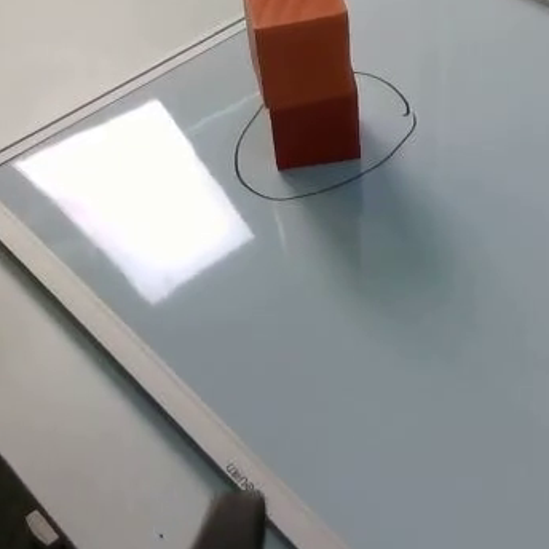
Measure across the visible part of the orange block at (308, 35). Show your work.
Actual size ≈ 5.2 cm
Edge pixels: (250, 47), (349, 28)
Size in pixels = √((349 - 250)² + (47 - 28)²) = 101 px
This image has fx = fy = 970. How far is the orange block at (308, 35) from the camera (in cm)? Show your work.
Distance from the camera = focal length · actual size / size in pixels = 970 · 5.2 / 101 = 49.9 cm
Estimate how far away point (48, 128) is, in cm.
63.4
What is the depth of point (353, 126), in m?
0.554
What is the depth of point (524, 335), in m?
0.476
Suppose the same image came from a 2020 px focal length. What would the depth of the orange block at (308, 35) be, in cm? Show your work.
Distance from the camera = focal length · actual size / size in pixels = 2020 · 5.2 / 101 = 104.0 cm
